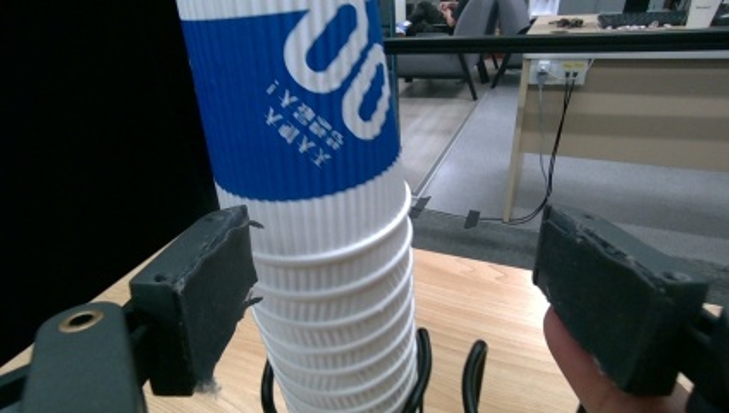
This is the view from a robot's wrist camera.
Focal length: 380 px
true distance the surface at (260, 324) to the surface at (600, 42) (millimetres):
1005
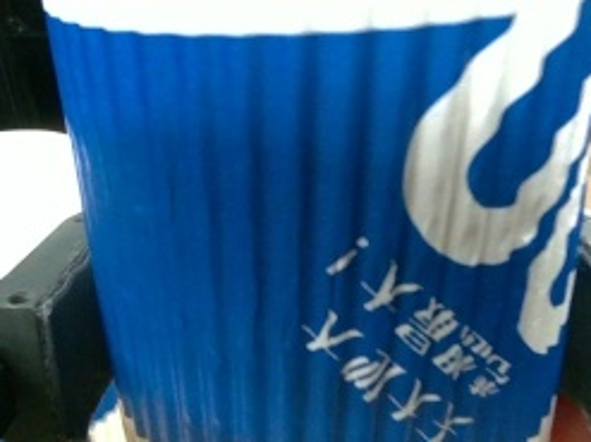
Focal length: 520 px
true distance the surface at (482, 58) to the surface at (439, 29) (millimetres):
5
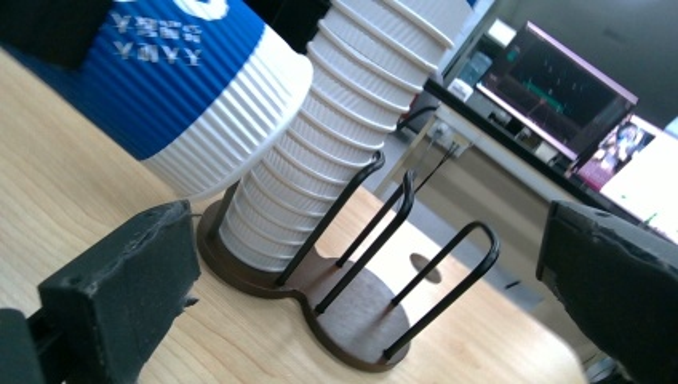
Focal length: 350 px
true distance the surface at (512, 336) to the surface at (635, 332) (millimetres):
430
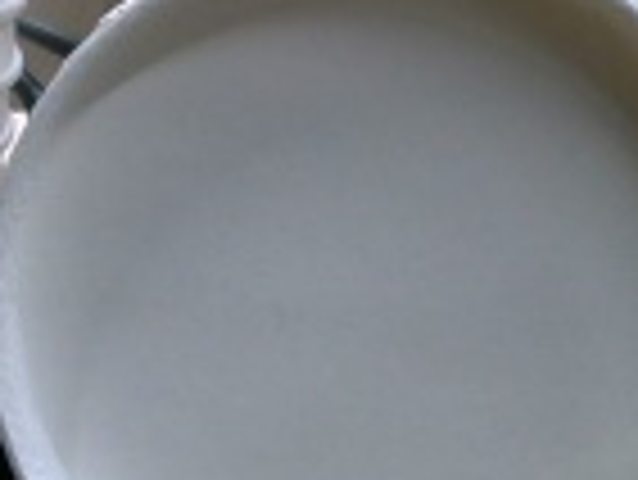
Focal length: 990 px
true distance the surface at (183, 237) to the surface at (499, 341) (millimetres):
29
